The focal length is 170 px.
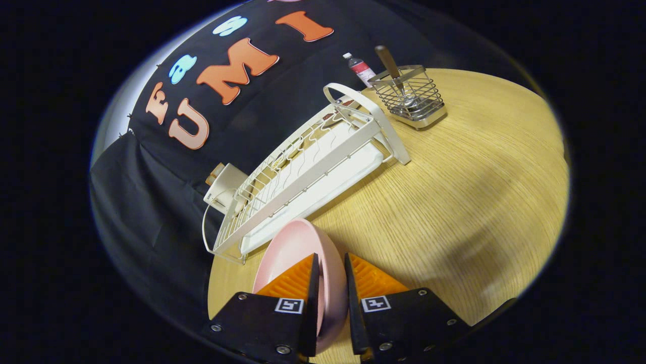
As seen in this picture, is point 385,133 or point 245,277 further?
point 245,277

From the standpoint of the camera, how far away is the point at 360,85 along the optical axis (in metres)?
0.594

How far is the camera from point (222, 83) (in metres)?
0.496

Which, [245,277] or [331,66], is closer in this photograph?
[245,277]

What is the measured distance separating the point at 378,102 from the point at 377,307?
0.511 metres

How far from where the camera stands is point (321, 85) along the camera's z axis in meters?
0.589

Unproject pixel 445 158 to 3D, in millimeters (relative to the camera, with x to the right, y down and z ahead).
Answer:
(145, -43, 161)

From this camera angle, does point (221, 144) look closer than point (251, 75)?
No

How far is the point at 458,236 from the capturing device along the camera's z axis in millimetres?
103

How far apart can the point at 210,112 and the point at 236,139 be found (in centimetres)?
23.5

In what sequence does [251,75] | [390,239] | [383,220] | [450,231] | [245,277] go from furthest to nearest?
1. [251,75]
2. [245,277]
3. [383,220]
4. [390,239]
5. [450,231]

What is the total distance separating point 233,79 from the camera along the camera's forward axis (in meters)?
0.496

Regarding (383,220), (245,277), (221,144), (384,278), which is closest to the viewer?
(384,278)

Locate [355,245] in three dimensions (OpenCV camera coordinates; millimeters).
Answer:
(33, 73, 174)

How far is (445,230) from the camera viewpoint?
4.59 inches

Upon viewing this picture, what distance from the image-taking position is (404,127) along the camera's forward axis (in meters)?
0.256

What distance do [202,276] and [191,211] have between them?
18.70 inches

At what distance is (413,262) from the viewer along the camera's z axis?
0.388 ft

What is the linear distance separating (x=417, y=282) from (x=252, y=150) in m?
0.879

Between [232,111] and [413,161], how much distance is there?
2.632 ft

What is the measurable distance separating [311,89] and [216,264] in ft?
2.963

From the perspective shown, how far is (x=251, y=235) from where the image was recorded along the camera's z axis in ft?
1.168

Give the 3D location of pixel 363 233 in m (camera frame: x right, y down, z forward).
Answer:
(0.042, 0.058, 0.178)
